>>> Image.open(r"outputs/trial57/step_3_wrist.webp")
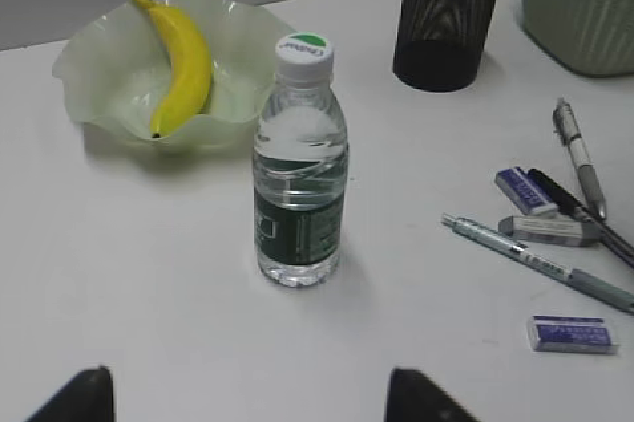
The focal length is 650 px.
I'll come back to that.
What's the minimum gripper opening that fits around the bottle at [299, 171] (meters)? 0.057
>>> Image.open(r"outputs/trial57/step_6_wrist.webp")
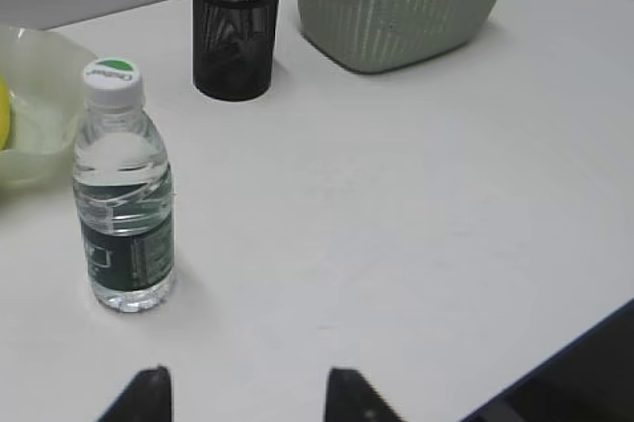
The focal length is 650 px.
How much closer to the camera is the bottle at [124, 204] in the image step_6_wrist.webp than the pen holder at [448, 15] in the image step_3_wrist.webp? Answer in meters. 0.179
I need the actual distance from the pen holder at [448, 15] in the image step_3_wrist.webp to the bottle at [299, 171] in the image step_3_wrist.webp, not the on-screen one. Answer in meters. 0.271
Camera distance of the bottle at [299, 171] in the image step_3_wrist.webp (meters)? 0.376
